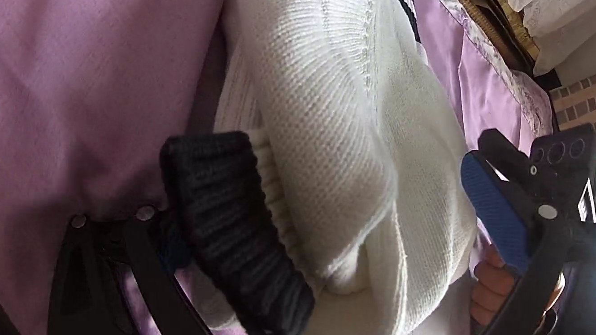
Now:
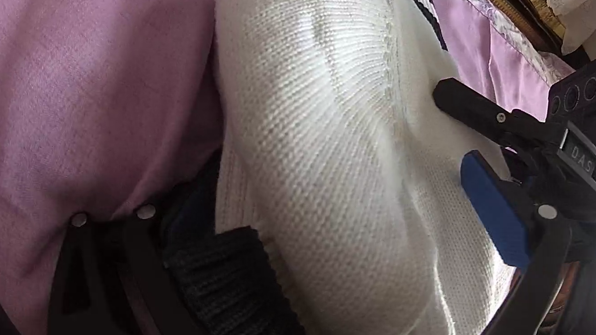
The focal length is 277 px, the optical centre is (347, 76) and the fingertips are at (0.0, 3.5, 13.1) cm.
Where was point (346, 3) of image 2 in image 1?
out of view
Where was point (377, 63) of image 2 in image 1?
[359, 27]
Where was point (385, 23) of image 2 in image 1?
[367, 1]
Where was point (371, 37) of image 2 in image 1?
[356, 6]
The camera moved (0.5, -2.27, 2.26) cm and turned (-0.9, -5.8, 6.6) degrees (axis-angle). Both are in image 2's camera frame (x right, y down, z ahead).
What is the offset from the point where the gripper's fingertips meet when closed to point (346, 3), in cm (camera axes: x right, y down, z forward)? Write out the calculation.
Match in image 1: out of view, so can't triangulate
Estimated depth ~ 11.2 cm
Right of the camera = (x - centre x) * depth / focal length = (346 - 347) * 11.2 / 277 = 0.0 cm
Down from the camera = (y - centre y) * depth / focal length = (3 - 76) * 11.2 / 277 = -3.0 cm
From the fingertips = (right, down, depth) - fingertips = (0.0, -3.0, 11.2) - (0.0, 3.5, 13.1) = (0.0, -6.5, -1.9) cm
Between the fingers? no
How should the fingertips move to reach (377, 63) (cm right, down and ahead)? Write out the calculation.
Match in image 1: (359, 27)
Lens distortion: small
With the camera's turn undone = (359, 27) rotated by (0.9, 5.8, -6.6) degrees = (381, 19)
Parallax in y = 19 - 63 = -44 px
Pixels from centre = 19 - 76 = -57 px
Depth = (focal length * move down - pixels from centre * move ahead) / parallax = (277 * (-2.27) - (-57) * 2.26) / (-44) = (-628.79 - (-128.82)) / (-44) = -499.97 / (-44) = 11.4 cm
Right of the camera = (x - centre x) * depth / focal length = (377 - 347) * 11.4 / 277 = 1.2 cm
Down from the camera = (y - centre y) * depth / focal length = (63 - 76) * 11.4 / 277 = -0.5 cm
From the fingertips = (right, down, depth) - fingertips = (1.2, -0.5, 11.4) - (0.0, 3.5, 13.1) = (1.2, -4.0, -1.7) cm
Between the fingers? no
